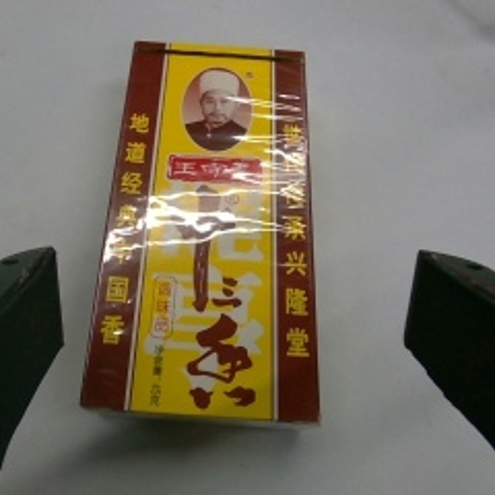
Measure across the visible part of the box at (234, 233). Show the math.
Actual size ≈ 5.8 cm
Edges: (108, 223), (309, 240)
Size in the image = √((309 − 108)² + (240 − 223)²) = 202 px
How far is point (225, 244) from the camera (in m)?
0.13
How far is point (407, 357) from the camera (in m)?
0.14
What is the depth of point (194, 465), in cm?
12.7
